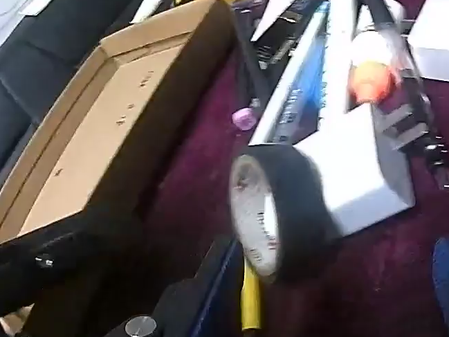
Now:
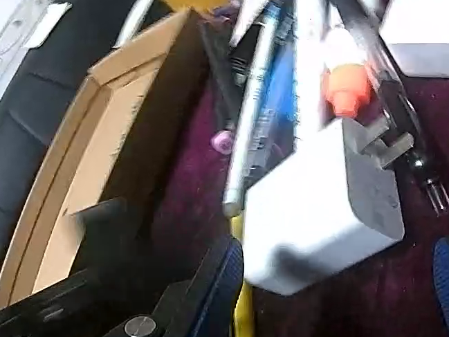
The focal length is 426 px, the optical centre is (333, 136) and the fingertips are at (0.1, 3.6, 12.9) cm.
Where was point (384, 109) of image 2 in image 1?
[404, 101]
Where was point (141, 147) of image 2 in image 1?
[156, 117]
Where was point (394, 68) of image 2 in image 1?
[415, 69]
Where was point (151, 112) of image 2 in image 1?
[170, 86]
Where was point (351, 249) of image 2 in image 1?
[368, 211]
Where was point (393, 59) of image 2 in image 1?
[415, 62]
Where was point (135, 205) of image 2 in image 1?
[141, 172]
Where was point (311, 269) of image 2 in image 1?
[329, 228]
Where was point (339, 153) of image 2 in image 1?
[368, 129]
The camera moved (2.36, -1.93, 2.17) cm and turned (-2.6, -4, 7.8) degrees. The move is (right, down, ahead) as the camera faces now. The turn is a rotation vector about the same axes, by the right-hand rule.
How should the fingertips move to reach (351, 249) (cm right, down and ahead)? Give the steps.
Same point in image 1: (368, 211)
Lens distortion: small
Without the rotation = (368, 211) rotated by (2.6, 4, -7.8) degrees = (406, 184)
Shift in y = 184 - 249 = -65 px
Pixels from centre = 184 - 136 = 48 px
Depth = (focal length * move down - pixels from centre * move ahead) / shift = (426 * (-1.93) - 48 * 2.17) / (-65) = (-822.18 - 104.16) / (-65) = -926.34 / (-65) = 14.3 cm
Right of the camera = (x - centre x) * depth / focal length = (351 - 333) * 14.3 / 426 = 0.6 cm
Down from the camera = (y - centre y) * depth / focal length = (249 - 136) * 14.3 / 426 = 3.8 cm
Offset = (right, down, depth) - fingertips = (0.6, 3.8, 14.3) - (0.1, 3.6, 12.9) = (0.5, 0.2, 1.4) cm
Is that point where the fingertips would close? maybe
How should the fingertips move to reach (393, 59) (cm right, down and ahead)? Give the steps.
Same point in image 1: (415, 62)
Lens distortion: small
Without the rotation = (415, 62) rotated by (2.6, 4, -7.8) degrees = (435, 28)
Shift in x = 435 - 393 = 42 px
Pixels from centre = 435 - 333 = 102 px
Depth = (focal length * move right - pixels from centre * move ahead) / shift = (426 * 2.36 - 102 * 2.17) / 42 = (1005.36 - 221.34) / 42 = 784.02 / 42 = 18.7 cm
Right of the camera = (x - centre x) * depth / focal length = (393 - 333) * 18.7 / 426 = 2.6 cm
Down from the camera = (y - centre y) * depth / focal length = (59 - 136) * 18.7 / 426 = -3.4 cm
Offset = (right, down, depth) - fingertips = (2.6, -3.4, 18.7) - (0.1, 3.6, 12.9) = (2.5, -7.0, 5.8) cm
Is that point where the fingertips would close? no
